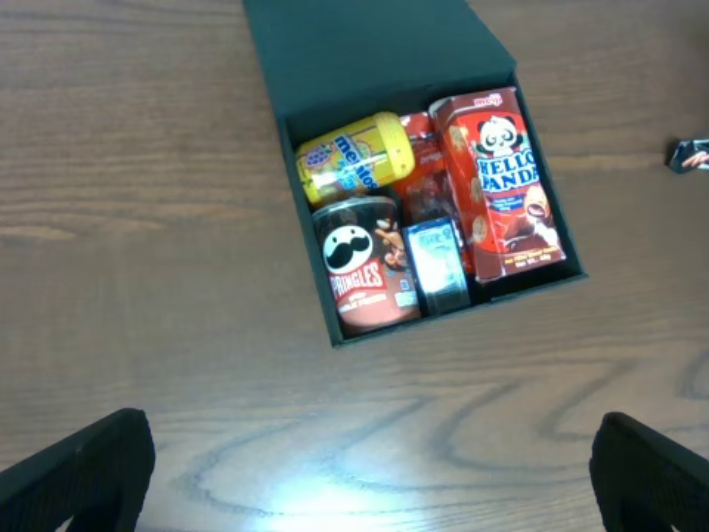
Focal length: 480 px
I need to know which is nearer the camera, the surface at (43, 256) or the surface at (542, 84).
That's the surface at (43, 256).

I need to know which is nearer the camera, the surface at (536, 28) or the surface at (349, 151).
That's the surface at (349, 151).

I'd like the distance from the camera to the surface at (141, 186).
About 42.9 cm.

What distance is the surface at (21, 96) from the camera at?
Maybe 43.7 cm.

